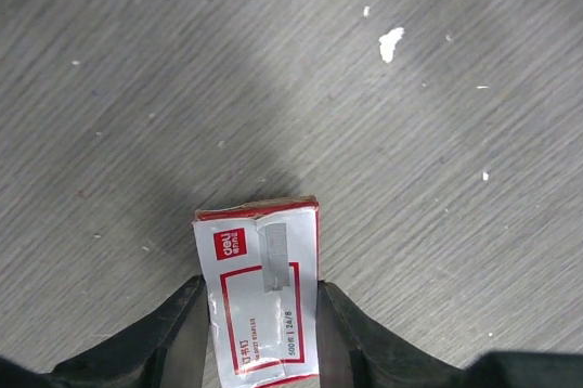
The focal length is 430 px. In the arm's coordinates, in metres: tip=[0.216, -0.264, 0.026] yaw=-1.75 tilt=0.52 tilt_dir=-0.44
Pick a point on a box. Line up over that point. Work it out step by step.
Box: at (257, 246)
Going straight down, the gripper lands at: (259, 286)
Offset right in the image ≈ -0.002 m
Offset up in the image ≈ 0.019 m
Image right, in the arm's axes = (cos(yaw), sin(yaw)) = (cos(-1.75), sin(-1.75)) = (-0.178, -0.984)
Image up, in the arm's axes = (-sin(yaw), cos(yaw)) = (0.984, -0.178)
Move = offset right · image right + offset up · image up = -0.002 · (-0.178, -0.984) + 0.019 · (0.984, -0.178) = (0.019, -0.001) m
Goal = tip + move = (0.216, -0.264) + (0.019, -0.001) = (0.235, -0.265) m
Distance to move = √(0.019² + (-0.001)²) = 0.019 m
Already lined up (within 0.02 m)? 0.019 < 0.02, so yes
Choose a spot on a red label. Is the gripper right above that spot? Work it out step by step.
Red label: at (230, 242)
Going straight down, the gripper lands at: (259, 286)
Offset right in the image ≈ -0.011 m
Offset up in the image ≈ 0.020 m
Image right, in the arm's axes = (cos(yaw), sin(yaw)) = (cos(-1.75), sin(-1.75)) = (-0.178, -0.984)
Image up, in the arm's axes = (-sin(yaw), cos(yaw)) = (0.984, -0.178)
Move = offset right · image right + offset up · image up = -0.011 · (-0.178, -0.984) + 0.020 · (0.984, -0.178) = (0.022, 0.007) m
Goal = tip + move = (0.216, -0.264) + (0.022, 0.007) = (0.238, -0.257) m
Distance to move = √(0.022² + 0.007²) = 0.023 m
Lined up (within 0.02 m)? 0.023 ≥ 0.02, so no
